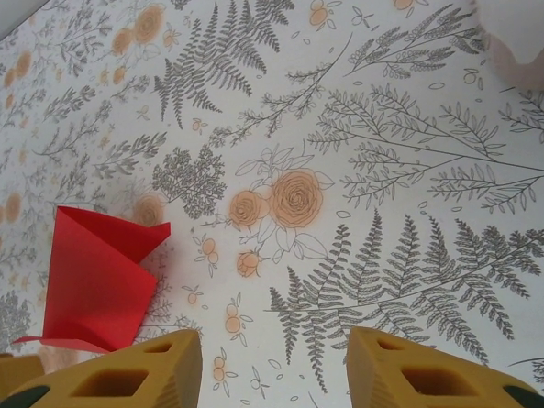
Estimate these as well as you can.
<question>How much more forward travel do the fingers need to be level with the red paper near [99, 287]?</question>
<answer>Roughly 16.5 centimeters</answer>
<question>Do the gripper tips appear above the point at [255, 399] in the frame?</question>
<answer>Yes</answer>
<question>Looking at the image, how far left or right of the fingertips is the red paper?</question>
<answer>14.0 centimeters left</answer>
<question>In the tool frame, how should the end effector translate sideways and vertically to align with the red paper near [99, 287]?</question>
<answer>14.0 centimeters left, then 10.8 centimeters down</answer>
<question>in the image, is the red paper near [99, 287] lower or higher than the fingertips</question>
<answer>Higher</answer>
